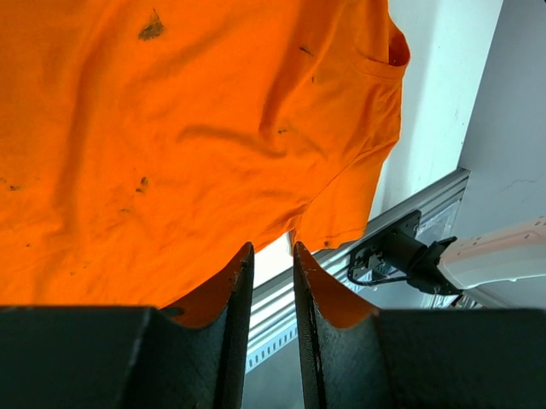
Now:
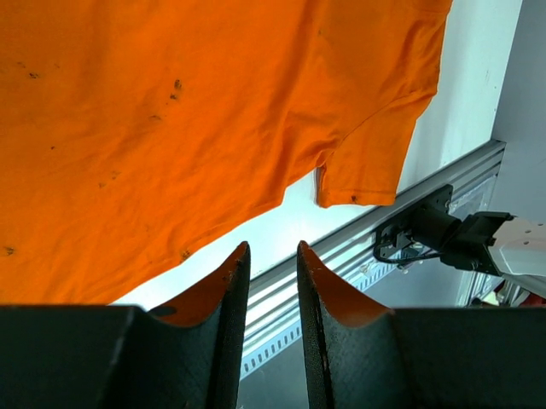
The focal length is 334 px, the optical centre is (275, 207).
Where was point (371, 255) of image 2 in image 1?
[345, 275]
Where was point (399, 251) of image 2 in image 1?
[370, 271]
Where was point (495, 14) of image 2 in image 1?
[464, 63]
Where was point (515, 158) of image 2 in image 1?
[477, 185]
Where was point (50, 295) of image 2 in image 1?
hidden
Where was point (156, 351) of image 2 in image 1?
on the gripper
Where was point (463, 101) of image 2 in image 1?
[434, 137]
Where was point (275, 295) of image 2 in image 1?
[256, 314]
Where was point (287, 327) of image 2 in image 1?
[265, 343]
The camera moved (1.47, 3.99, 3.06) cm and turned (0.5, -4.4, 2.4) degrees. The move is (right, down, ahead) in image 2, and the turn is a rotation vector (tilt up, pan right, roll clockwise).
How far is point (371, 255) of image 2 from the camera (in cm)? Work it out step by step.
Same point in image 1: (345, 275)
Lens distortion: small
With the camera's turn undone = (345, 275) rotated by (-0.5, 4.4, -2.4) degrees = (375, 276)
Disparity in y = 276 - 255 = 21 px
Pixels from centre = 276 - 207 = 69 px
Depth = (focal length × move down - pixels from centre × move ahead) / disparity = (334 × 3.99 - 69 × 3.06) / 21 = (1332.66 - 211.14) / 21 = 1121.52 / 21 = 53.4 cm
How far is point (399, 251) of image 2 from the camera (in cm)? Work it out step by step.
Same point in image 1: (370, 271)
Lens distortion: small
With the camera's turn undone = (370, 271) rotated by (-0.5, 4.4, -2.4) degrees = (401, 271)
Disparity in y = 271 - 251 = 20 px
Pixels from centre = 271 - 207 = 64 px
Depth = (focal length × move down - pixels from centre × move ahead) / disparity = (334 × 3.99 - 64 × 3.06) / 20 = (1332.66 - 195.84) / 20 = 1136.82 / 20 = 56.8 cm
